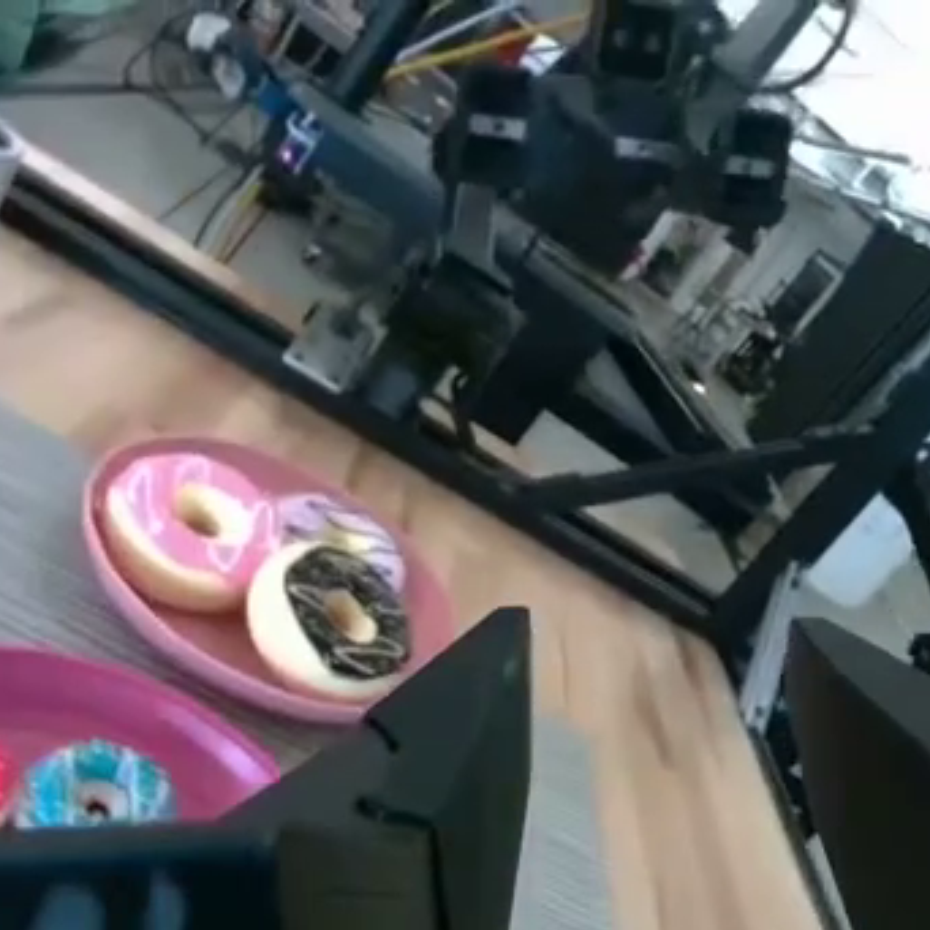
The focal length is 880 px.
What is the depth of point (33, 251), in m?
0.641
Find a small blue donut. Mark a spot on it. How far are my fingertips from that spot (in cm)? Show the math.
Where the fingertips would meet: pixel (674, 651), depth: about 11.0 cm
Small blue donut: pixel (91, 787), depth: about 28.8 cm
Ahead = object depth - fingertip depth = 28.8 - 11.0 = 17.8 cm
Right of the fingertips: about -17.6 cm
Down from the fingertips: about 7.7 cm
Total distance = sqrt(ahead^2 + right^2 + down^2) = sqrt(17.8^2 + (-17.6)^2 + 7.7^2) = 26.2 cm
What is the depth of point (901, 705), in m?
0.081
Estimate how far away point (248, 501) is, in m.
0.443
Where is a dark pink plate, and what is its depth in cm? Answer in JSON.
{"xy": [44, 697], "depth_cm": 31.1}
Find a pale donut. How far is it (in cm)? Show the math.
Location: (327, 624)
Edges: (247, 597), (409, 644)
Size in the image = sqrt((409 - 247)^2 + (644 - 597)^2) = 169 px
Actual size: about 8.2 cm
Depth = focal length * actual size / size in the image = 880 * 8.2 / 169 = 42.7 cm
